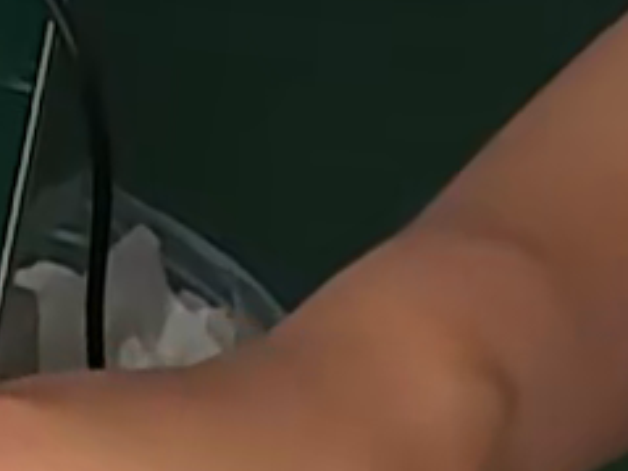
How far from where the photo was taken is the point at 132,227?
36.45 inches

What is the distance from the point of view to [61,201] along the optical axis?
0.92m

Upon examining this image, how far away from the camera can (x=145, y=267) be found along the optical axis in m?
0.91

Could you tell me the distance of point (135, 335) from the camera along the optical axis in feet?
2.90

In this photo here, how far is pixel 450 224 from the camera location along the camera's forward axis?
299 millimetres

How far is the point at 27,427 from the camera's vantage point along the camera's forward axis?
209 mm
